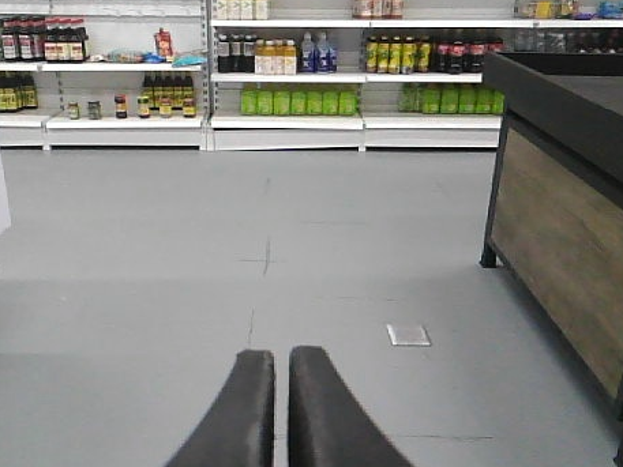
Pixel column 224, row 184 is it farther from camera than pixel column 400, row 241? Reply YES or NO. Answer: YES
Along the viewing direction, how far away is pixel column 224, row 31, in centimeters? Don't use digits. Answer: three hundred ninety-three centimetres
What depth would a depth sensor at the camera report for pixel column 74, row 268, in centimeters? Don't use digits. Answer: two hundred forty centimetres
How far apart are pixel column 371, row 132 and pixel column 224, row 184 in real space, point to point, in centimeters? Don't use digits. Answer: one hundred four centimetres
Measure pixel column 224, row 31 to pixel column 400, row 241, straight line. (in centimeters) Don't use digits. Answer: one hundred ninety-three centimetres
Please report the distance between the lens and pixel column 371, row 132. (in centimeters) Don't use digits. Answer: three hundred ninety-five centimetres
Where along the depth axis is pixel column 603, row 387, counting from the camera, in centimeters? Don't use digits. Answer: one hundred fifty-eight centimetres
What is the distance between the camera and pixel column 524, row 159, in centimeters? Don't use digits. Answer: two hundred ten centimetres
